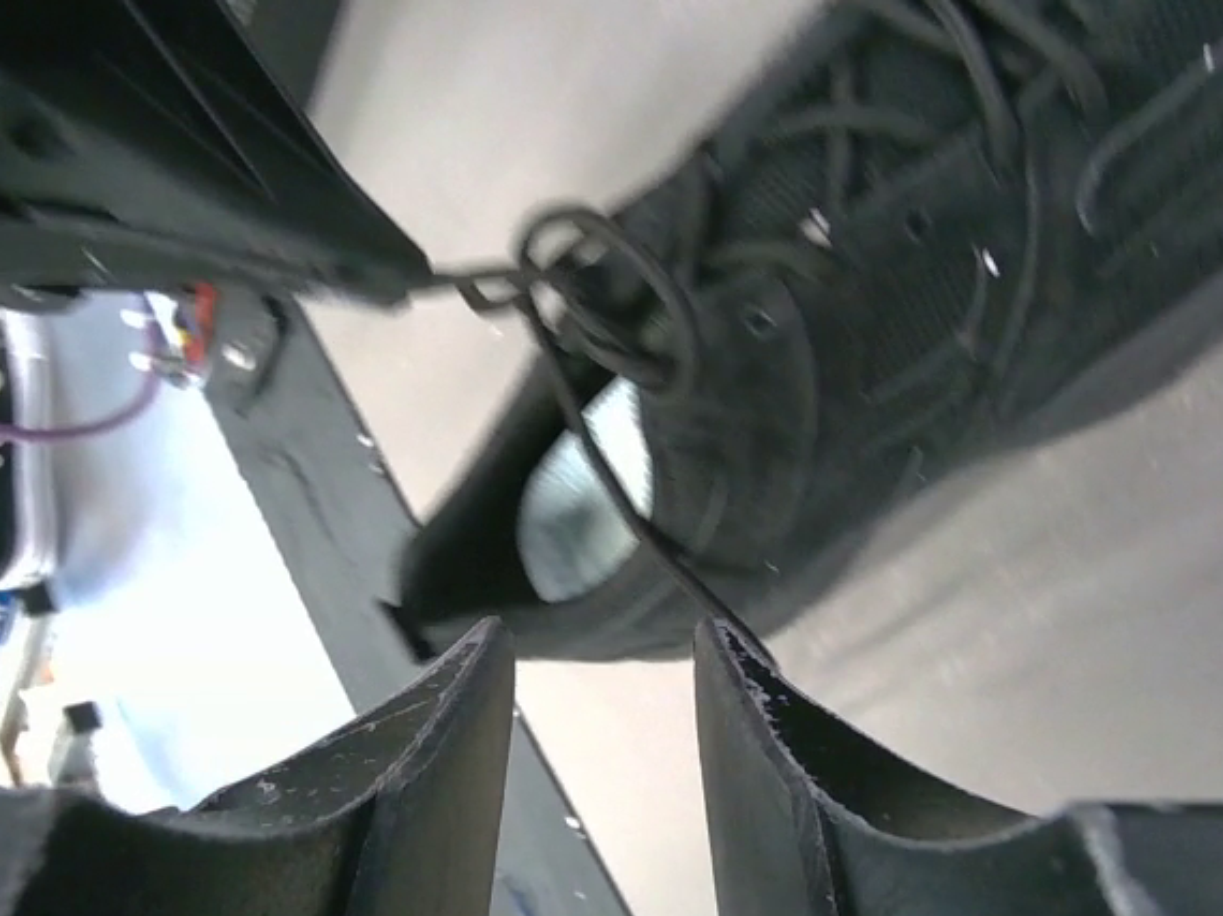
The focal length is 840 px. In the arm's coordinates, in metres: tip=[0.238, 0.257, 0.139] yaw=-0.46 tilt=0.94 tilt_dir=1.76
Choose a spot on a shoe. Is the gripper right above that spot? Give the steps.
Shoe: at (979, 219)
Going straight down, the gripper lands at: (773, 574)
Error right in the picture ~ 0.047 m
Error up in the picture ~ 0.072 m
Picture right, in the arm's axes = (cos(yaw), sin(yaw)) = (cos(-0.46), sin(-0.46)) = (0.896, -0.444)
Picture up, in the arm's axes = (-sin(yaw), cos(yaw)) = (0.444, 0.896)
Move = error right * picture right + error up * picture up = 0.047 * (0.896, -0.444) + 0.072 * (0.444, 0.896) = (0.074, 0.044) m
New position = tip + move = (0.238, 0.257) + (0.074, 0.044) = (0.312, 0.301) m
Distance to move = sqrt(0.074**2 + 0.044**2) = 0.086 m
Lined up (within 0.02 m)? 0.086 >= 0.02, so no
